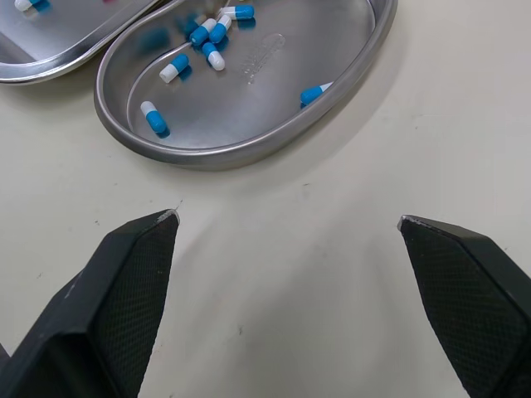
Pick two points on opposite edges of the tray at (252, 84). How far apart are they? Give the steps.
True size ~ 12.4 cm
Edge pixels: (96, 84), (353, 84)
Size in the image = 353 - 96 = 257 px
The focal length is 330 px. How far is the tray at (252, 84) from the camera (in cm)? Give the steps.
Distance from the camera = focal length * true size / size in the image = 330 * 12.4 / 257 = 15.9 cm
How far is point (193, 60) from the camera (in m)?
0.190
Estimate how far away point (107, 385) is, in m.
0.060
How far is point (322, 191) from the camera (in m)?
0.148
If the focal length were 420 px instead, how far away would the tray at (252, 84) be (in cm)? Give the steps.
Distance from the camera = focal length * true size / size in the image = 420 * 12.4 / 257 = 20.3 cm
